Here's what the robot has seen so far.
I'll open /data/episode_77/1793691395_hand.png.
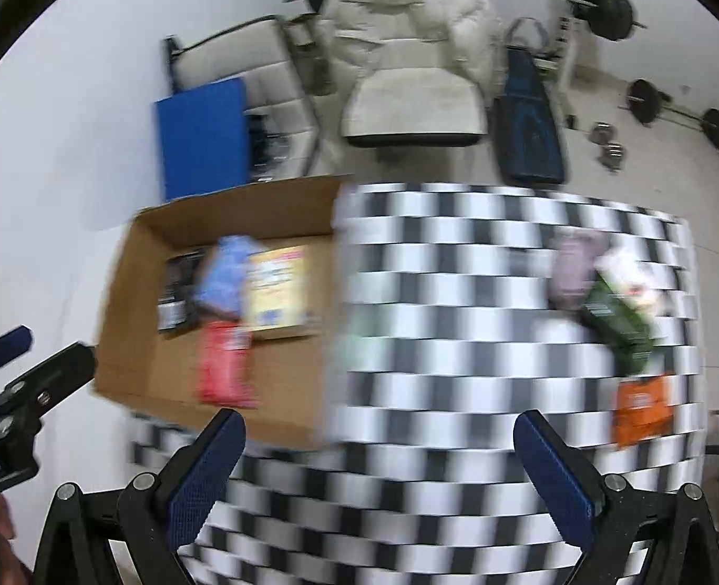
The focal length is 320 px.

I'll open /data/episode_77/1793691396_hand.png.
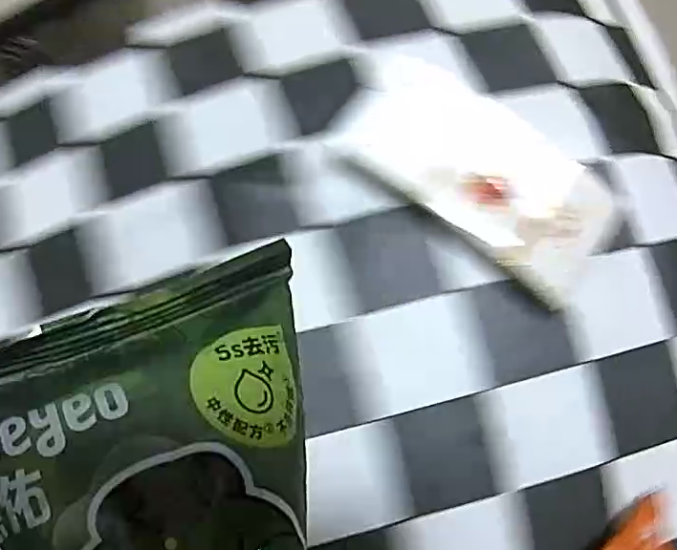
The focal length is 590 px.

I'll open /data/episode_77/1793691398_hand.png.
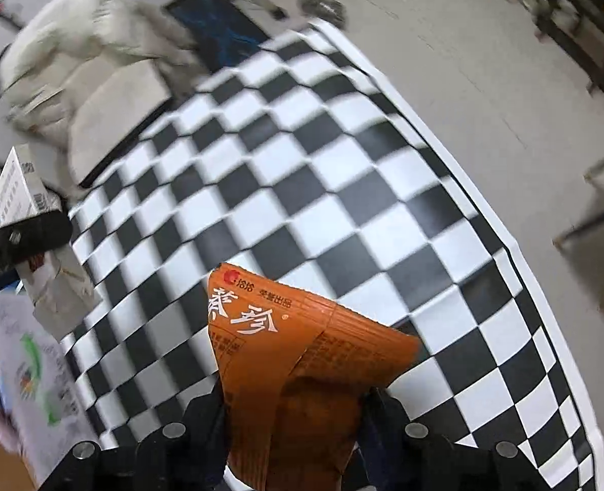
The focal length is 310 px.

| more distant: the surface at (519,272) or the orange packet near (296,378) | the surface at (519,272) |
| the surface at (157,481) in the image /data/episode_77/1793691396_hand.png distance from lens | 0.081 meters |
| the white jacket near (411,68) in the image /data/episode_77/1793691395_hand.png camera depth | 0.961 meters |
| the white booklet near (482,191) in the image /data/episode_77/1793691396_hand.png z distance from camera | 0.236 meters |
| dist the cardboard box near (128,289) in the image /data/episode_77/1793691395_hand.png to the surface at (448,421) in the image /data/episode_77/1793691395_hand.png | 0.447 meters |
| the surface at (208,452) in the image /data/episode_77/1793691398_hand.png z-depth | 0.063 meters |
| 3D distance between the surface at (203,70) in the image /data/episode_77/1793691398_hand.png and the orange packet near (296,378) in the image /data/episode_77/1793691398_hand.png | 1.446 meters |
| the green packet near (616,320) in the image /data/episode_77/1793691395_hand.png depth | 0.263 meters |
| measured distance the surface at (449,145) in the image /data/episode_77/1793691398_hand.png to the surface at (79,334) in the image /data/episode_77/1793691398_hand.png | 1.112 meters |
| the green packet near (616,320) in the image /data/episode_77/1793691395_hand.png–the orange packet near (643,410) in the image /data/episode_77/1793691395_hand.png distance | 0.104 meters |
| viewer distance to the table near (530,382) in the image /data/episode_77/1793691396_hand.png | 0.216 meters |
